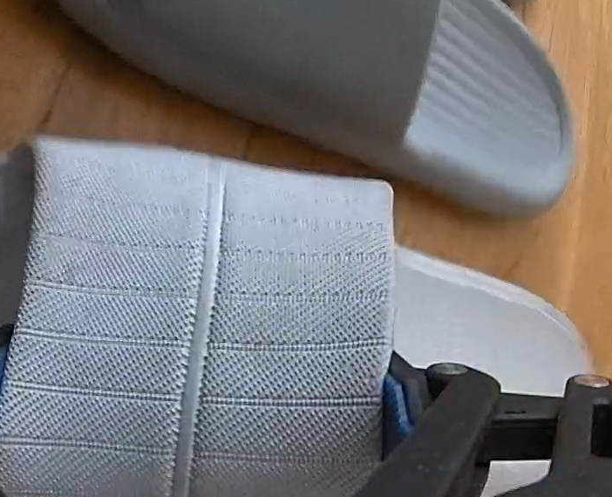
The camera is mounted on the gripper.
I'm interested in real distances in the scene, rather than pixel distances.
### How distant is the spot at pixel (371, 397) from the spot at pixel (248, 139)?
10.1 cm.

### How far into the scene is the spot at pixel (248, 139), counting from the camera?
19.7 cm.

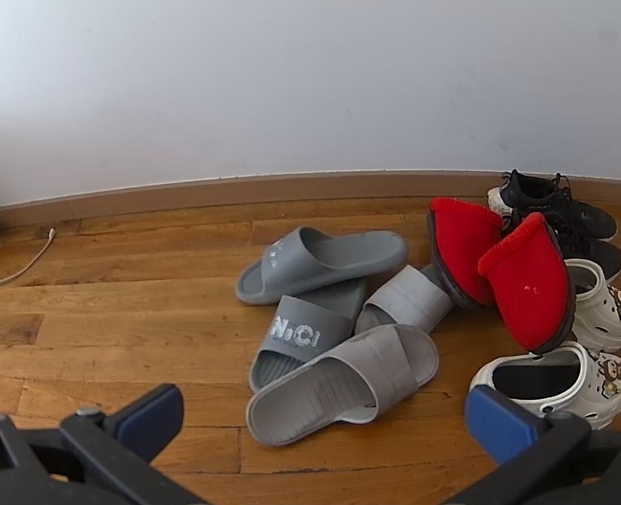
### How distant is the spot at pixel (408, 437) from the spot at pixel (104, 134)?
74.7 cm.

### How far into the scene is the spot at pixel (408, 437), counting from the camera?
49.1 cm.

